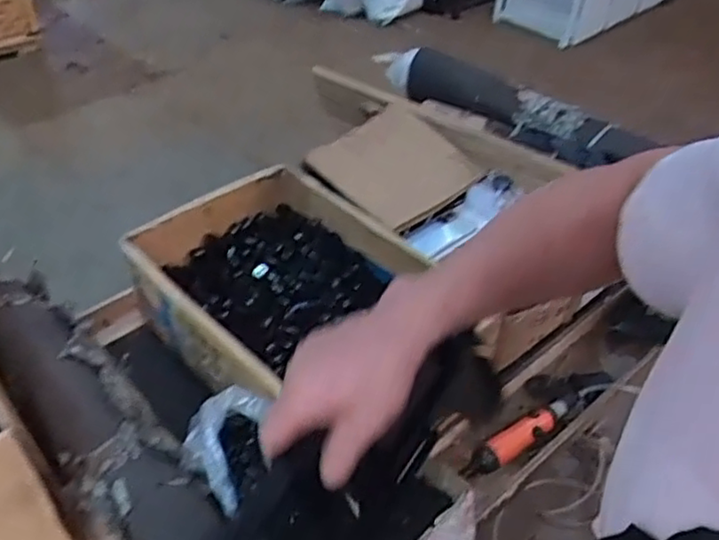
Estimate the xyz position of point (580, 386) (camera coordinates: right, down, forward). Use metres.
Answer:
(0.366, 0.193, 1.149)

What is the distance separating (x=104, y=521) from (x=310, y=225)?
647mm

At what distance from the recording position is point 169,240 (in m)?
1.236

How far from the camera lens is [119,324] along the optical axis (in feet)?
4.101

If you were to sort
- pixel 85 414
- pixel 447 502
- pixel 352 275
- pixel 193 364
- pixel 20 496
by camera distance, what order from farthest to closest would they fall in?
pixel 352 275 → pixel 193 364 → pixel 447 502 → pixel 85 414 → pixel 20 496

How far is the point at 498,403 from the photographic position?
117.7cm

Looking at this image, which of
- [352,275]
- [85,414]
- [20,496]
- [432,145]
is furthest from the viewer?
[432,145]

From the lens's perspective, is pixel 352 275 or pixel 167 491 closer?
pixel 167 491

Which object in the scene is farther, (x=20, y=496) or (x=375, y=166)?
(x=375, y=166)

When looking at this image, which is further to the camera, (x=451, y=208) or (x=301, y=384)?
(x=451, y=208)

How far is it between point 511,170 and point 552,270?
835 millimetres

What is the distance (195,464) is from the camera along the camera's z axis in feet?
2.710

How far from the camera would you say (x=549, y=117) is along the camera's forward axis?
1.358 metres

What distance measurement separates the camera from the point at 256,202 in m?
1.274

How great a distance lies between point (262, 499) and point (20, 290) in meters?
0.687

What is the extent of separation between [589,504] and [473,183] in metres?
0.844

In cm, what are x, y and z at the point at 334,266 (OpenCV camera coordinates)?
(-4.5, -0.7, 122.4)

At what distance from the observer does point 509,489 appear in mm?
1001

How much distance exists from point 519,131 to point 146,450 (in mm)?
936

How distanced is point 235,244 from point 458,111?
557 mm

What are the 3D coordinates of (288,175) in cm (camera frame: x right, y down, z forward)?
(-12.8, -17.2, 126.3)

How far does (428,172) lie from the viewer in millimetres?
1343

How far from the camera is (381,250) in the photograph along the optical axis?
116.5 centimetres
